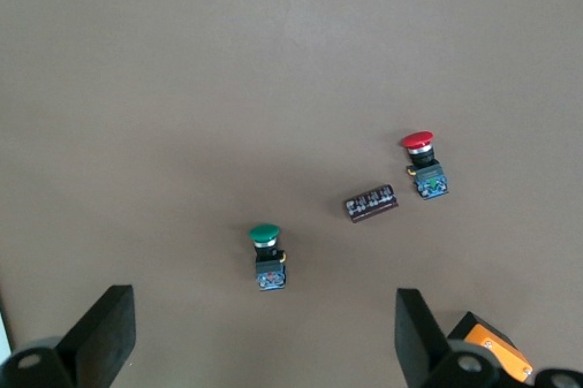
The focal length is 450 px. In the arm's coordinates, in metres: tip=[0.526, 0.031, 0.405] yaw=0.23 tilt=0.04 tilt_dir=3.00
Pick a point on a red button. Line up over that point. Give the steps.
Red button: pixel (417, 141)
Spot straight below the gripper: (299, 151)
Error right in the image ≈ 0.144 m
Error up in the image ≈ 0.016 m
Image right, in the arm's axes = (cos(yaw), sin(yaw)) = (cos(0.23), sin(0.23)) = (0.974, 0.228)
Image up, in the arm's axes = (-sin(yaw), cos(yaw)) = (-0.228, 0.974)
Move = error right × image right + error up × image up = 0.144 × (0.974, 0.228) + 0.016 × (-0.228, 0.974) = (0.137, 0.048) m
Target = tip + move = (0.526, 0.031) + (0.137, 0.048) = (0.663, 0.079) m
Length of the move = √(0.137² + 0.048²) = 0.145 m
Lined up before moving (within 0.02 m)? 0.145 ≥ 0.02, so no
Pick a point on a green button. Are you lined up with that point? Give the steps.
Green button: pixel (262, 234)
Spot straight below the gripper: (299, 151)
Error right in the image ≈ -0.046 m
Error up in the image ≈ -0.101 m
Image right, in the arm's axes = (cos(yaw), sin(yaw)) = (cos(0.23), sin(0.23)) = (0.974, 0.228)
Image up, in the arm's axes = (-sin(yaw), cos(yaw)) = (-0.228, 0.974)
Move = error right × image right + error up × image up = -0.046 × (0.974, 0.228) + (-0.101) × (-0.228, 0.974) = (-0.022, -0.109) m
Target = tip + move = (0.526, 0.031) + (-0.022, -0.109) = (0.504, -0.078) m
Length of the move = √((-0.022)² + (-0.109)²) = 0.111 m
Lined up (within 0.02 m)? 0.111 ≥ 0.02, so no
